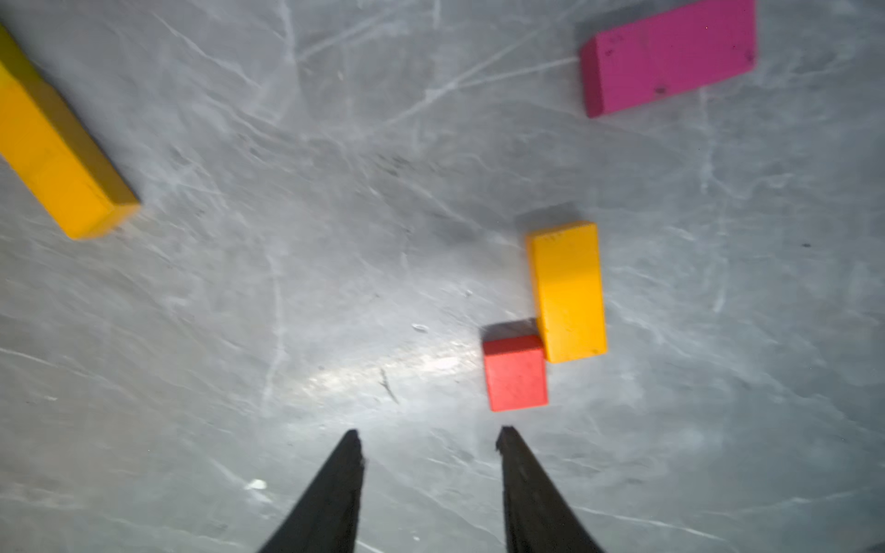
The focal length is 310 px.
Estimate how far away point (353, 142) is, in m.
0.148
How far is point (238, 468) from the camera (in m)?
0.189
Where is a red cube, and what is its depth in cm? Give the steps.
Pixel: (515, 374)
Edge pixels: (486, 377), (545, 369)
Apparent size = √((545 - 486)² + (377 - 369)²) = 60 px
Real size ≈ 3.0 cm
Depth = focal length × real size / apparent size = 310 × 3.0 / 60 = 15.5 cm
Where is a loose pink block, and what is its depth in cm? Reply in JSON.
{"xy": [667, 58], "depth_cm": 12.4}
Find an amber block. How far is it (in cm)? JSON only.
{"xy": [568, 291], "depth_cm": 14.5}
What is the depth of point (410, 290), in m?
0.162
